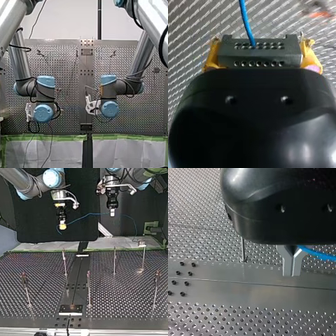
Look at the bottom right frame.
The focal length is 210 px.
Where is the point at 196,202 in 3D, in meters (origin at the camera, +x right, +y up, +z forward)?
(-0.194, 0.176, 0.781)

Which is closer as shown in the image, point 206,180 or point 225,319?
point 225,319

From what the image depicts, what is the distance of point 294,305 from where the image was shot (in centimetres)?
50.0

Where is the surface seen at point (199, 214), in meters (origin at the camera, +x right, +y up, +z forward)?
(-0.173, 0.124, 0.733)

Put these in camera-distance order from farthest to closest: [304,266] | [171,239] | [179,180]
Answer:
[179,180]
[171,239]
[304,266]

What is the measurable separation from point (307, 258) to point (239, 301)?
9.28 inches

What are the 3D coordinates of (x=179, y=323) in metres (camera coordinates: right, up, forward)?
(-0.155, -0.154, 0.477)

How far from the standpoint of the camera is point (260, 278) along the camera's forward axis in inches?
21.85

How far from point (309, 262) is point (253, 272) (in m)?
0.161

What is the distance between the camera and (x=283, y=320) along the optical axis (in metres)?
0.475

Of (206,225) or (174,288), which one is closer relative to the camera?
(174,288)

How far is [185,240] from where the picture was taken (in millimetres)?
650

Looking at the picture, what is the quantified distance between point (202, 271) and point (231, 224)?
20.2 centimetres

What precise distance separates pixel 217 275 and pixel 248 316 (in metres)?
0.141

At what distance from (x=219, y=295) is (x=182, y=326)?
102mm

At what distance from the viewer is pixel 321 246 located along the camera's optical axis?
2.084 feet

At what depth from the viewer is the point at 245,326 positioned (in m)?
0.468

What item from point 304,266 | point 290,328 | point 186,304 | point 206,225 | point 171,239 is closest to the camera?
point 290,328

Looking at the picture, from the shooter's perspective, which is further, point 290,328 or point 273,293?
point 273,293

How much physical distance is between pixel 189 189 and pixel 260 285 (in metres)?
0.499

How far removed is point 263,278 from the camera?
554mm

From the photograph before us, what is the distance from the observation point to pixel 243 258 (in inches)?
23.29

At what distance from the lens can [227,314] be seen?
490 mm
